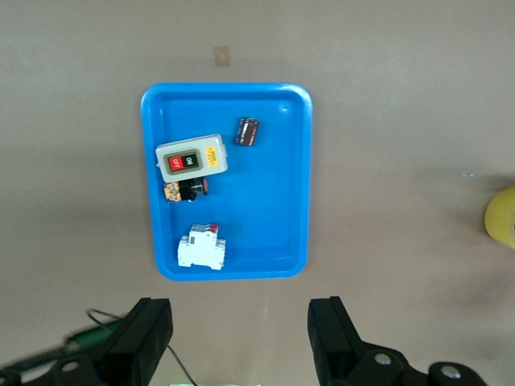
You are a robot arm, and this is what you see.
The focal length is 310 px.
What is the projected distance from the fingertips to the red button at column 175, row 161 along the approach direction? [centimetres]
31.3 cm
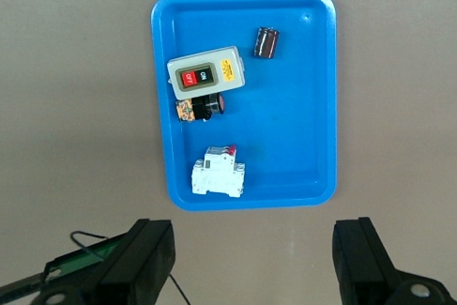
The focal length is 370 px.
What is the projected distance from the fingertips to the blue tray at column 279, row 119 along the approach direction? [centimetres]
41.5 cm
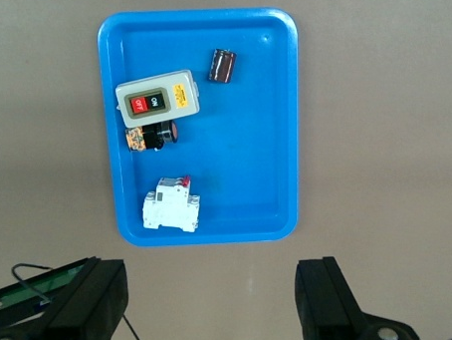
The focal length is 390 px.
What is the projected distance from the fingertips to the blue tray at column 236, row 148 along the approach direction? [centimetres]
40.8 cm
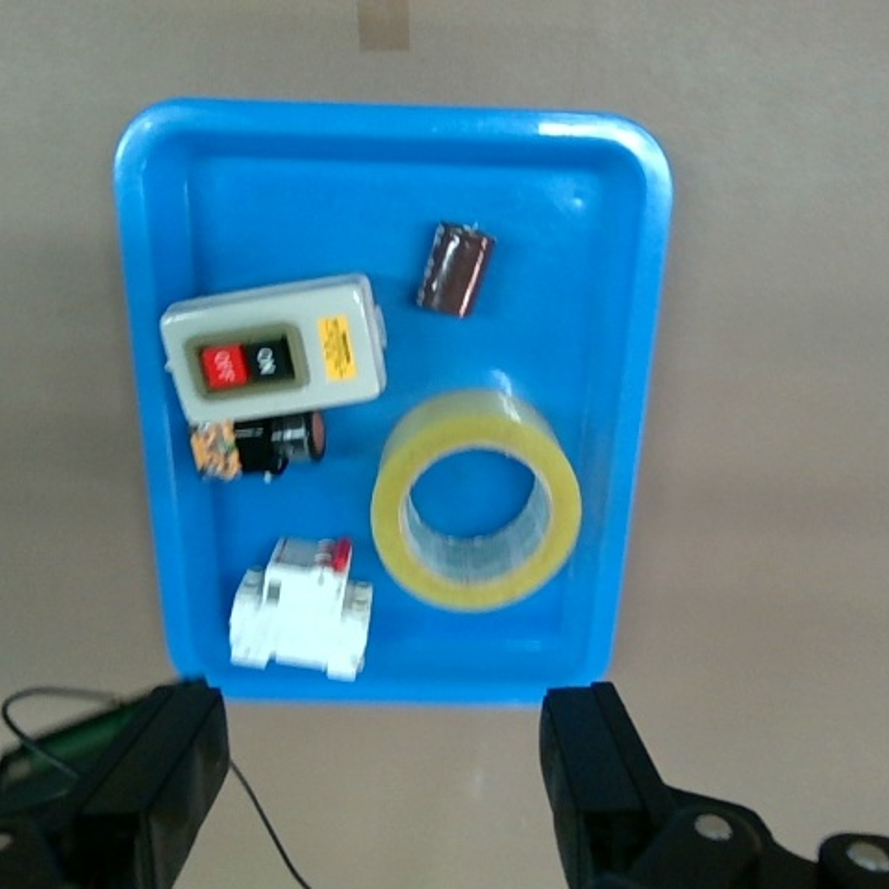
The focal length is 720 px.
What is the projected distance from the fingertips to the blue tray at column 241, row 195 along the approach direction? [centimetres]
21.4 cm
